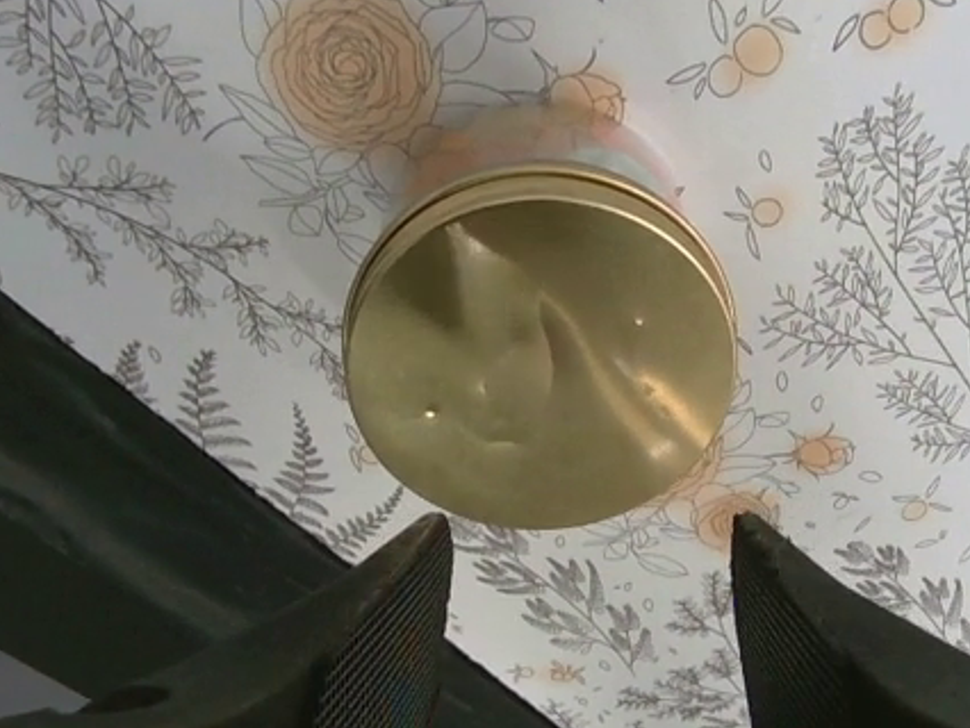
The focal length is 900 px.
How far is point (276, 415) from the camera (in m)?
0.268
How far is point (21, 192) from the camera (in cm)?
22.2
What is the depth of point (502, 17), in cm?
20.8
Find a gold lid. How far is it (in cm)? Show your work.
Pixel: (540, 349)
Edges: (344, 345), (734, 345)
Span in the image = 734 - 344 = 390 px
Physical span ≈ 7.9 cm
Depth = focal length × physical span / span in the image = 900 × 7.9 / 390 = 18.2 cm
